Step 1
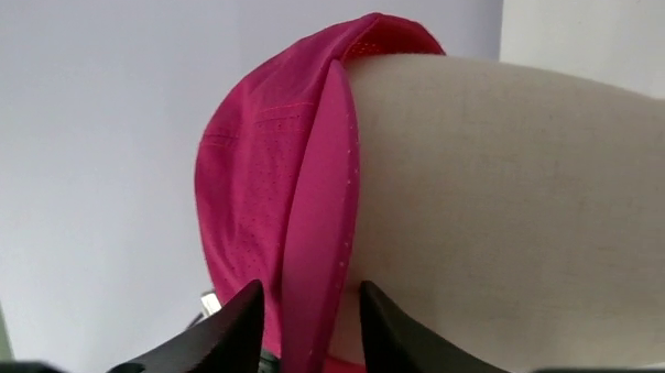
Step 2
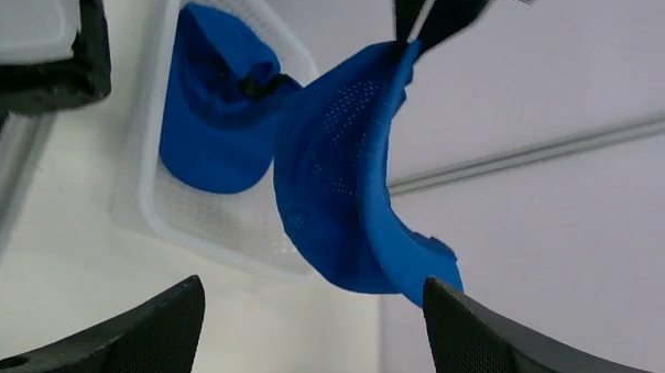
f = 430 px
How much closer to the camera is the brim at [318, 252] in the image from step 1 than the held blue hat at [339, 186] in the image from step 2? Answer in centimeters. 19.6
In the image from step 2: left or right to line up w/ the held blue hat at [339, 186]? right
